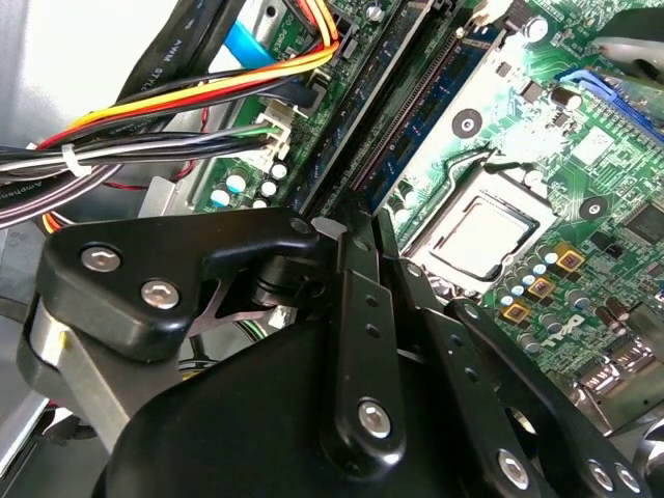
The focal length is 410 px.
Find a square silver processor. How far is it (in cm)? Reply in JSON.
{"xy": [492, 220], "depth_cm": 18.0}
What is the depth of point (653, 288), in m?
0.209
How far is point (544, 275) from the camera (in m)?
0.198
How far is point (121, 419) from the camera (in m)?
0.064
